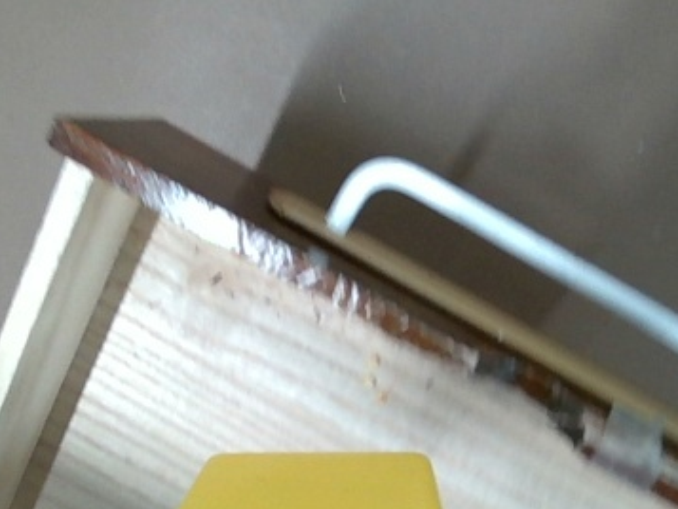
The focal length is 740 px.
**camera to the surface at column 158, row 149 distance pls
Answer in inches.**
~9.6 in.

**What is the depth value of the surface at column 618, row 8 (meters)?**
~0.351 m.

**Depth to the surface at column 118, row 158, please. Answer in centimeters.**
~21.7 cm.

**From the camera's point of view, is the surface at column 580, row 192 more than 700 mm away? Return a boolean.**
False

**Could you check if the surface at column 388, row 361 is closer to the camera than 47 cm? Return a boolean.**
True

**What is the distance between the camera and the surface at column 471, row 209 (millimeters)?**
~240 mm.

